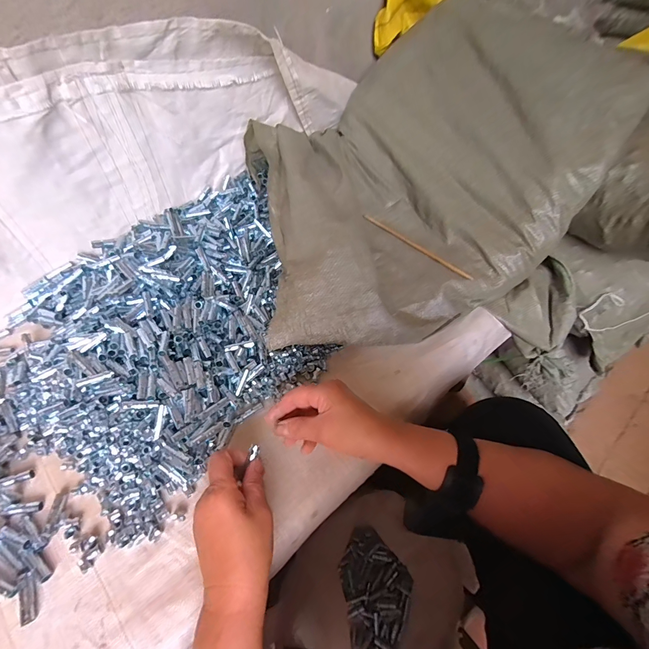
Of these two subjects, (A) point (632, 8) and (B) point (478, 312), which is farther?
(A) point (632, 8)

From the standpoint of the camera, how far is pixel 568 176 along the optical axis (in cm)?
50.7

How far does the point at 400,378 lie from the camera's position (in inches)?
19.59

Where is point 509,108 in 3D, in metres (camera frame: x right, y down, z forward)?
(0.294, -0.343, 0.544)

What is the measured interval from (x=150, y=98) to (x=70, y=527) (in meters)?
0.561

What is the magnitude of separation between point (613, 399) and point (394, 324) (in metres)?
1.158

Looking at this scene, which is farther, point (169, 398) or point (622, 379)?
point (622, 379)

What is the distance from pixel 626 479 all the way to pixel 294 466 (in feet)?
4.142

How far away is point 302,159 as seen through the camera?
594 millimetres

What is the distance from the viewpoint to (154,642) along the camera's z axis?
0.320 metres

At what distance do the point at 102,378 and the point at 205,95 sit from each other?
0.450 meters

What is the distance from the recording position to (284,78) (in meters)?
0.559

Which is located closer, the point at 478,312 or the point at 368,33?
the point at 478,312

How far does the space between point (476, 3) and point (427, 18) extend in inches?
3.60

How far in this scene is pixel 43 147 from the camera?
437 millimetres

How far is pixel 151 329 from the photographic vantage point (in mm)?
495

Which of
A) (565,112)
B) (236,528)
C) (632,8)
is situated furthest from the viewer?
(632,8)

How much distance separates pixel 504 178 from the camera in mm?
543

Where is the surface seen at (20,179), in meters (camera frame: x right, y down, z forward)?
(-0.396, -0.189, 0.446)

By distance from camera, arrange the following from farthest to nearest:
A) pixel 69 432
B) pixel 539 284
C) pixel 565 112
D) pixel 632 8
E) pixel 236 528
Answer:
pixel 632 8
pixel 539 284
pixel 565 112
pixel 69 432
pixel 236 528

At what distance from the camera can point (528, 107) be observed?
52.0 centimetres

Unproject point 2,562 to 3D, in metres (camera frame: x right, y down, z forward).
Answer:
(-0.333, 0.246, 0.353)

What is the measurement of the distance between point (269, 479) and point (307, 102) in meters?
0.631
